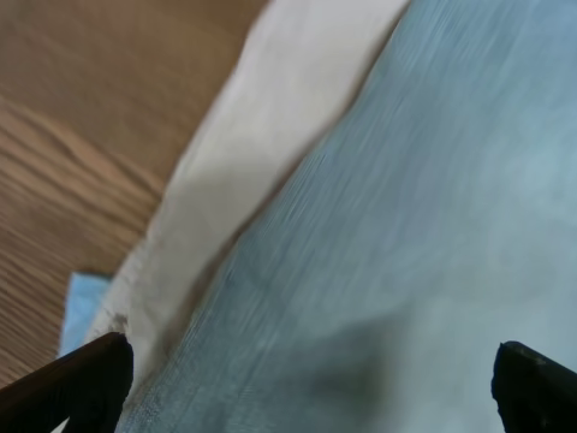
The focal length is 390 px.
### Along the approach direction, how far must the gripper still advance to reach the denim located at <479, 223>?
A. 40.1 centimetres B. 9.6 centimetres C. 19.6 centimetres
B

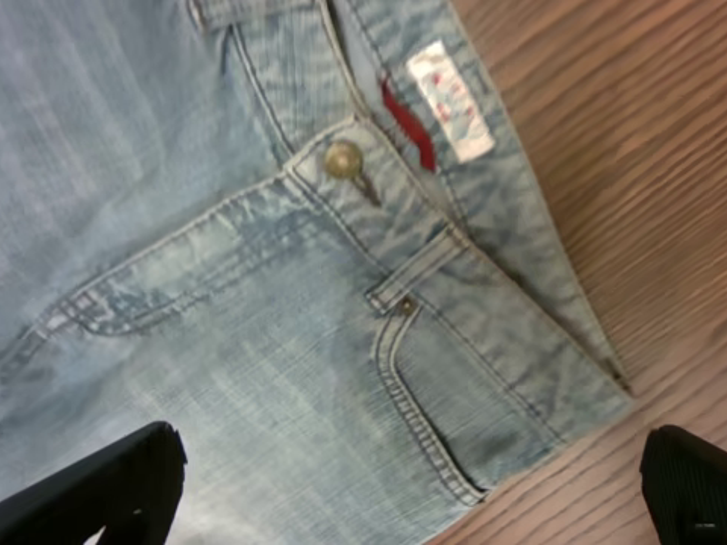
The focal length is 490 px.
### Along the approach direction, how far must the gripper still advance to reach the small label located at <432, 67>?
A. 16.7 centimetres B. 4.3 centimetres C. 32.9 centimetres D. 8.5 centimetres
A

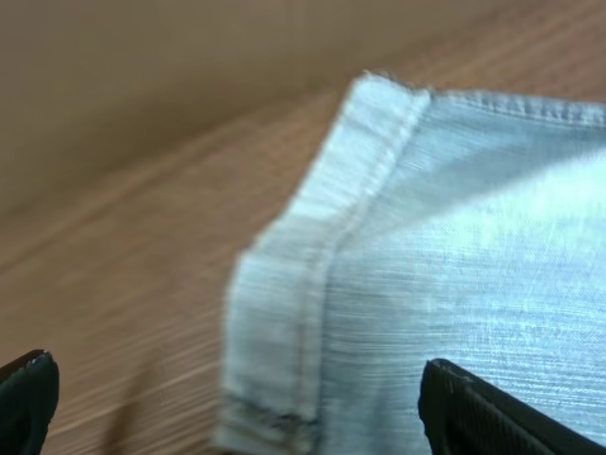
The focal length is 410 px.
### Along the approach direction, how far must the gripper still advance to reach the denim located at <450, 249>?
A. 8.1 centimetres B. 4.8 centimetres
A

